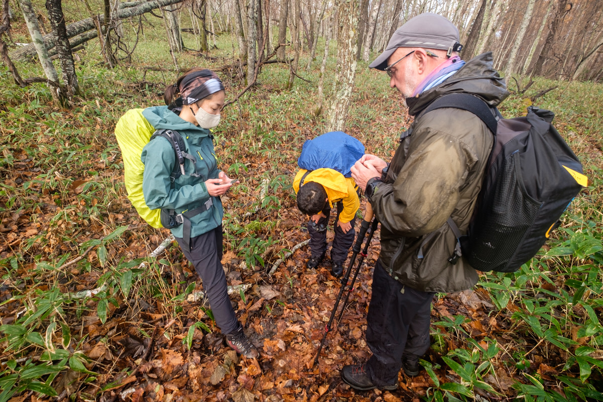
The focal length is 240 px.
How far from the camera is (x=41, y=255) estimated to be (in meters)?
2.93

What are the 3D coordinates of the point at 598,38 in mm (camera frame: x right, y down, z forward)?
(22695, -12374, 18203)

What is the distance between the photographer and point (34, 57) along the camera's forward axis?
26.2ft

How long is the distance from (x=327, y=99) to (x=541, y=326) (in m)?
8.16

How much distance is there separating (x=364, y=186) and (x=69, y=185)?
5.00m

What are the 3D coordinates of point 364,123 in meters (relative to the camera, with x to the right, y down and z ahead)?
(2.08, -2.56, 7.85)

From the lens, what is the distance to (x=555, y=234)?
11.9 feet

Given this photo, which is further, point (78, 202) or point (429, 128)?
point (78, 202)

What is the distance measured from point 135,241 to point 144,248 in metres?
0.18

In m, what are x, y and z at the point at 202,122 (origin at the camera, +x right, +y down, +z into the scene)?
(-0.86, -0.68, 2.09)

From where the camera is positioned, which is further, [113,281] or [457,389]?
[113,281]

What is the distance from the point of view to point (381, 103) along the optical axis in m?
10.4

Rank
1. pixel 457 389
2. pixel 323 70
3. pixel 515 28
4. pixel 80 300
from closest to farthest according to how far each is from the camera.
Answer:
pixel 457 389 < pixel 80 300 < pixel 323 70 < pixel 515 28

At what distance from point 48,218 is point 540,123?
5440 millimetres

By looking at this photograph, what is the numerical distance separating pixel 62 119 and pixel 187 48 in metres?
12.8

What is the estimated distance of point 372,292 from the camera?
6.13 feet

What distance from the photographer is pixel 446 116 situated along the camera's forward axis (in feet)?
3.87

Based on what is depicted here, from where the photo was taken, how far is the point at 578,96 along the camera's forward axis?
41.6ft

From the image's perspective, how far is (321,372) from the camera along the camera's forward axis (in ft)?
7.77

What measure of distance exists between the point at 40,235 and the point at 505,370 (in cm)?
539

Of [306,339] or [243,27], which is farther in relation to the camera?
[243,27]

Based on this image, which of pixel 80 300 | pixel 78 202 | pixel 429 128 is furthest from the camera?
pixel 78 202

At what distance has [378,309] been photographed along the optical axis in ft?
6.27
